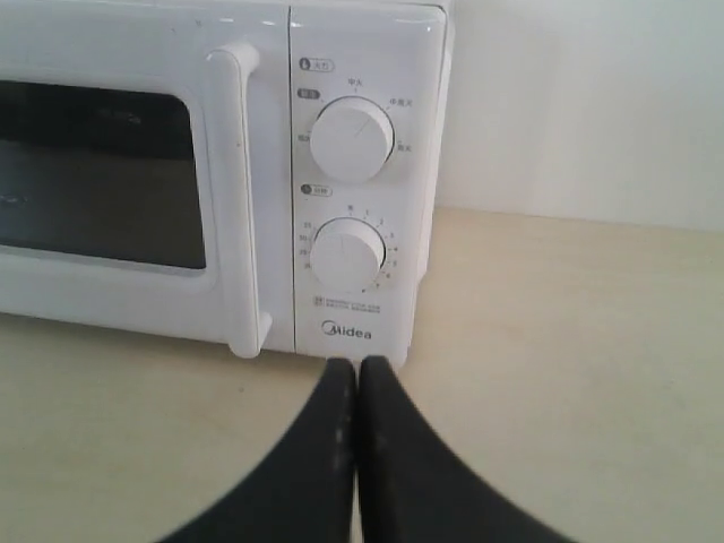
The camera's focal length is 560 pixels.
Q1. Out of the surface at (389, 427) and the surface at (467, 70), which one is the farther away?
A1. the surface at (467, 70)

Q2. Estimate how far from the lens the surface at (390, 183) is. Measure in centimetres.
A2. approximately 32.8 cm

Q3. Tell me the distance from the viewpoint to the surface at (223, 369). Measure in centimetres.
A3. approximately 42.9 cm

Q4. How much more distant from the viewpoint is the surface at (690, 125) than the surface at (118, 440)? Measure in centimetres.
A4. approximately 23.6 cm

